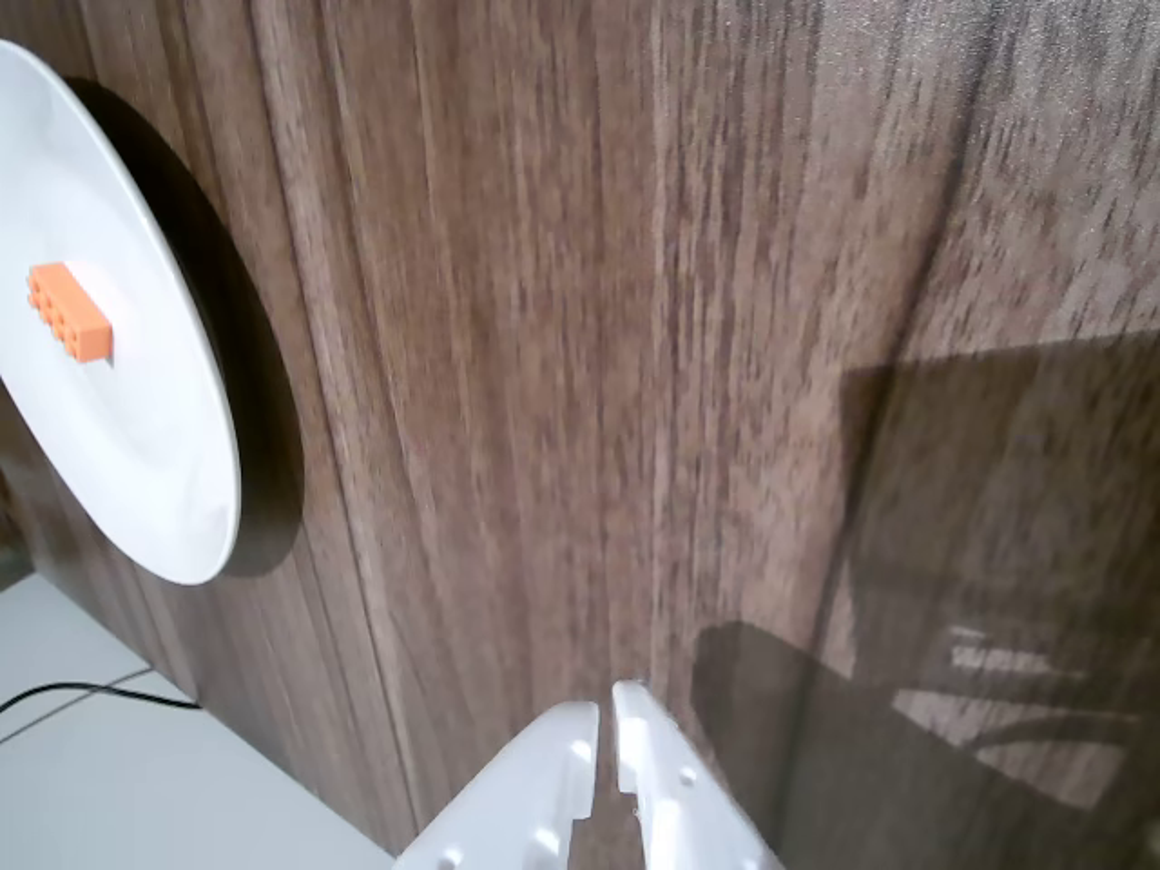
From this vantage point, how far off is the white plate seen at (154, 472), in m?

about 0.237 m

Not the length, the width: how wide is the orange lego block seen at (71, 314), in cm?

about 1.6 cm

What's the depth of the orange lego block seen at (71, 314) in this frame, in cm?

about 21.3 cm

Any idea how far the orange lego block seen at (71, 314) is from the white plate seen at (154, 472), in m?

about 0.060 m

